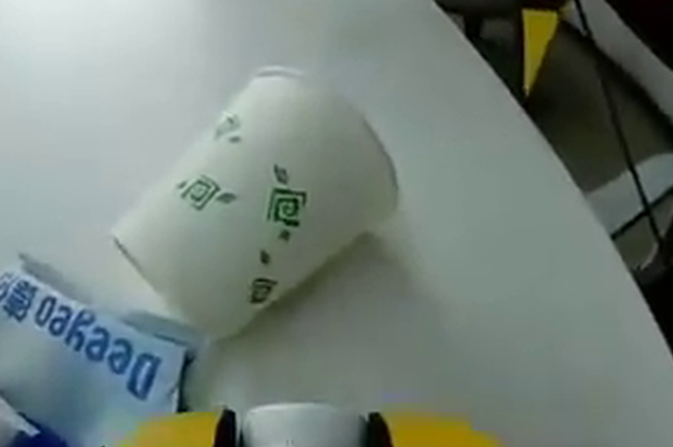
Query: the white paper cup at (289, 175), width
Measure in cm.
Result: My estimate is 5.9 cm.
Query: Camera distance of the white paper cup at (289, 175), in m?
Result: Depth: 0.152 m.
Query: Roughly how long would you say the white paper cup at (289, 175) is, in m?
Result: Around 0.086 m long.
